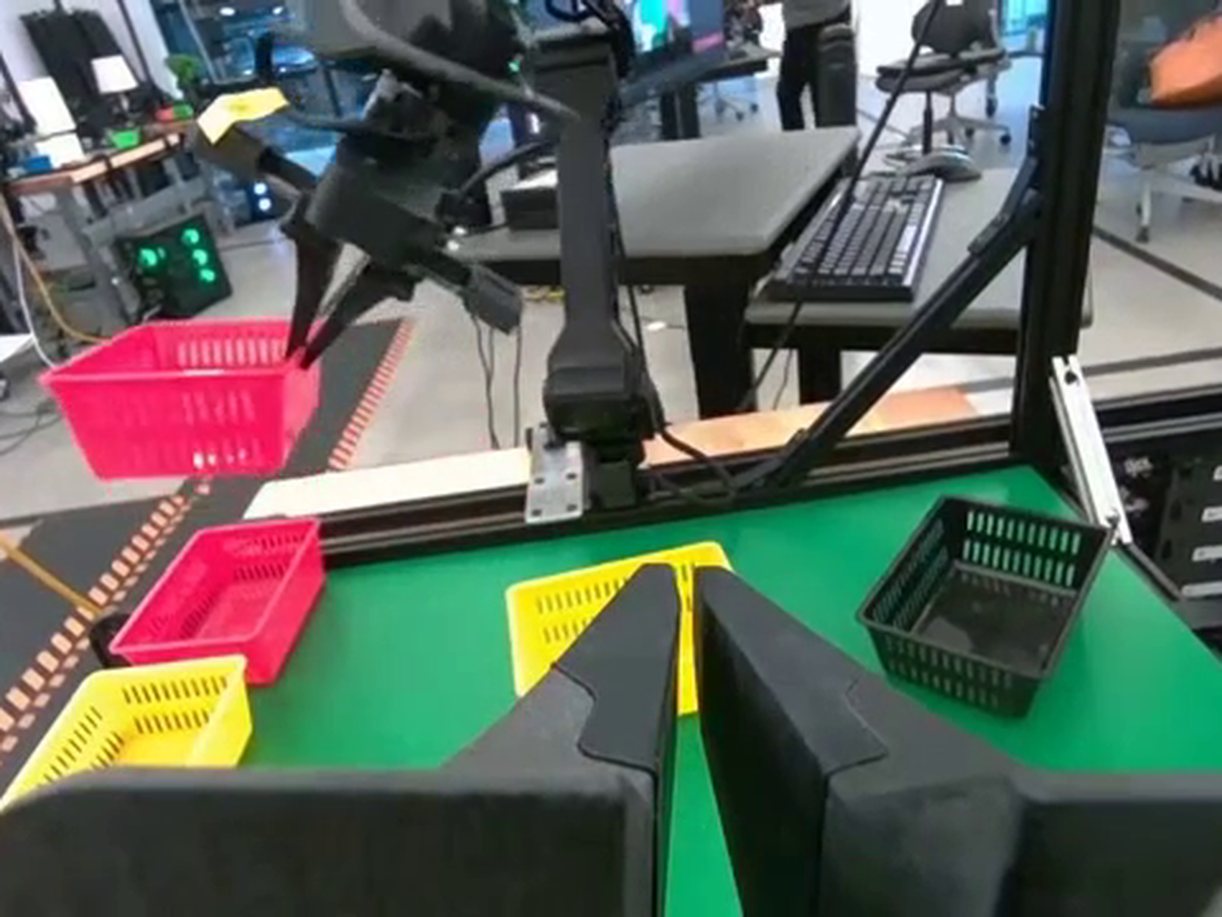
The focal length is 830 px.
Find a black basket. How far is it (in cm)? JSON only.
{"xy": [976, 599], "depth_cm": 57.5}
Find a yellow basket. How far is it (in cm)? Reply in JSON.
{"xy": [151, 714], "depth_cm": 56.6}
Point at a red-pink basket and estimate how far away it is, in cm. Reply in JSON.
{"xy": [230, 599], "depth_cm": 69.7}
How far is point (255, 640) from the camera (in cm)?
58.7
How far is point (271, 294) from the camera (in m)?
4.361
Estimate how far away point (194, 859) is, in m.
0.036
